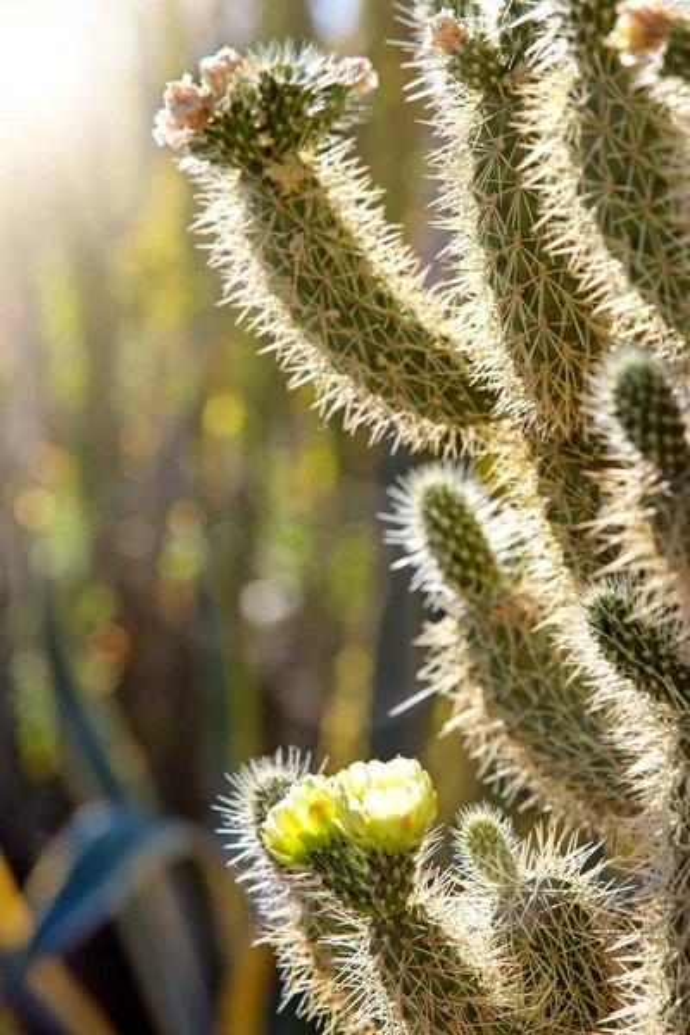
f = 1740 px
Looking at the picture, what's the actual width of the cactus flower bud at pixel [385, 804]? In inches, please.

approx. 1.1 inches

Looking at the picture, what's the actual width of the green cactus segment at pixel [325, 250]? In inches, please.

approx. 2.3 inches

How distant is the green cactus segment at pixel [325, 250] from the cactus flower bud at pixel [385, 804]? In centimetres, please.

approx. 19.5 centimetres

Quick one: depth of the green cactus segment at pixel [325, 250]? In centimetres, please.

approx. 59.4 centimetres

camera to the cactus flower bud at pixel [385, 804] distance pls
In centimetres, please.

approx. 50.9 centimetres

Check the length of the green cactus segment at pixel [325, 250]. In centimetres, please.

approx. 14.5 centimetres

